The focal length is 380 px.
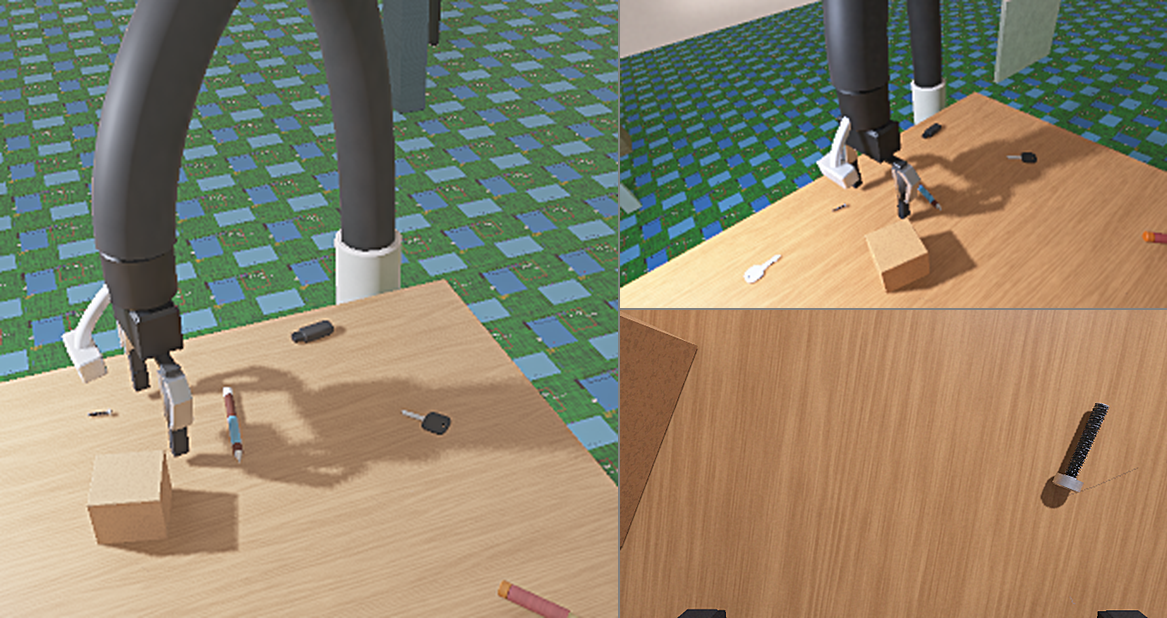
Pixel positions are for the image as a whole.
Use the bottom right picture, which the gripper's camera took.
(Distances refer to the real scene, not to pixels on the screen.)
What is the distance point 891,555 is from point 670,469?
0.232 ft

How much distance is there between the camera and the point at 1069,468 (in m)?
0.107

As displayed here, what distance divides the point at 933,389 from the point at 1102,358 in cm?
4.8

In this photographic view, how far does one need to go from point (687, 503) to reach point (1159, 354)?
0.470ft

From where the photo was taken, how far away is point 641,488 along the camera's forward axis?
0.112 metres

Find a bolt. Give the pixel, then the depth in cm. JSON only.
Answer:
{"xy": [1082, 450], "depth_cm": 10.5}

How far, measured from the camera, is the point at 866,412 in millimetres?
111

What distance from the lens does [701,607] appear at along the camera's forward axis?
11.8 centimetres

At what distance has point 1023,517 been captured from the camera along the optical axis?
113 mm

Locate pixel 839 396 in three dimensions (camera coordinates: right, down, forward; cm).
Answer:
(-1.6, -2.0, 11.0)

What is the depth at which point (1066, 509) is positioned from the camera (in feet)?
0.368

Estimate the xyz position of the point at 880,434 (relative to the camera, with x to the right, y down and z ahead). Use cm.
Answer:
(-0.4, -0.9, 11.1)

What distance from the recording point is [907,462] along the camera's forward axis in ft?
0.366

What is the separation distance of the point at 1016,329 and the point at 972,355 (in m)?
0.014

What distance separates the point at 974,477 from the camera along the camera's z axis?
112 millimetres
